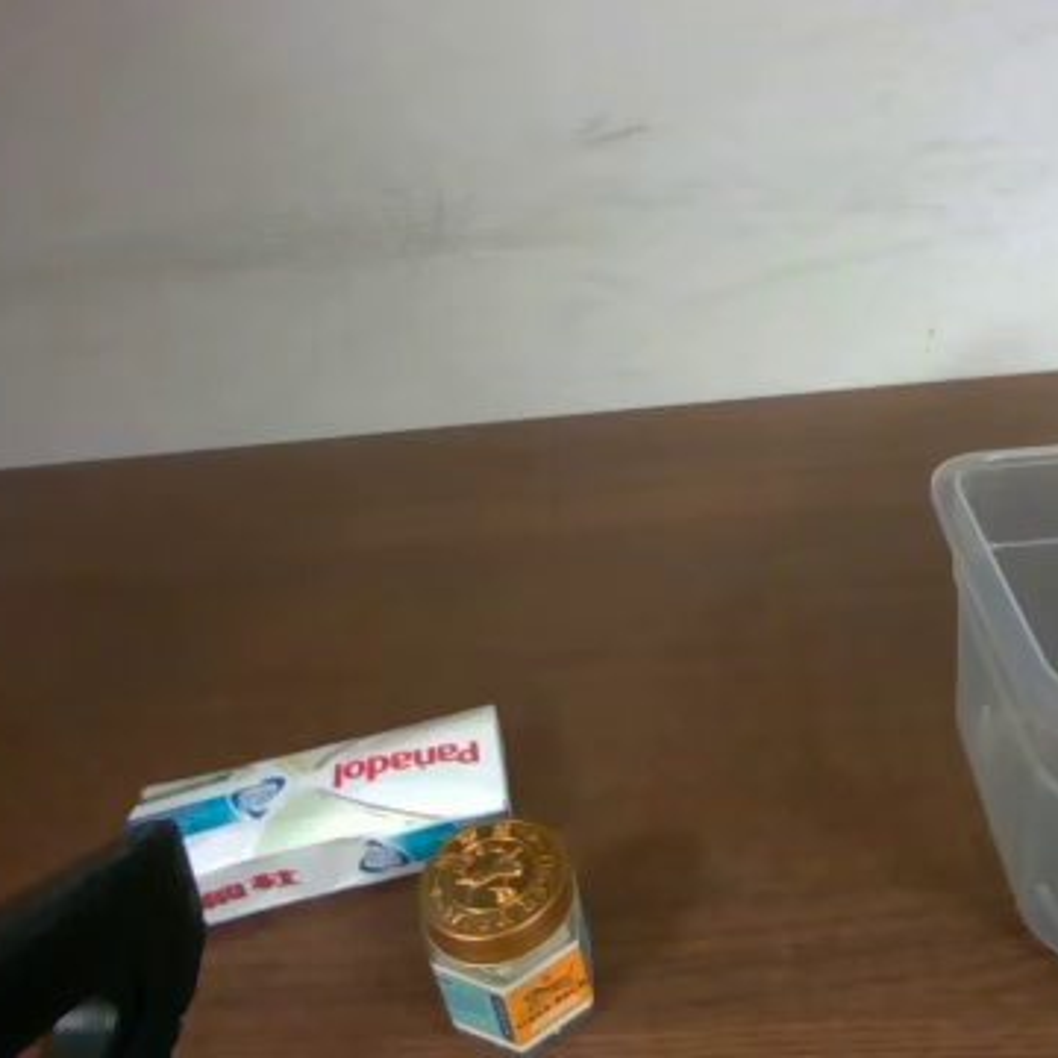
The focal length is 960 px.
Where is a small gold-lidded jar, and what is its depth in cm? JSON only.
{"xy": [504, 921], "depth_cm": 23.4}
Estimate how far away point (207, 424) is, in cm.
64.1
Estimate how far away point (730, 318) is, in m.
0.603
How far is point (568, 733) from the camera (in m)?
0.365
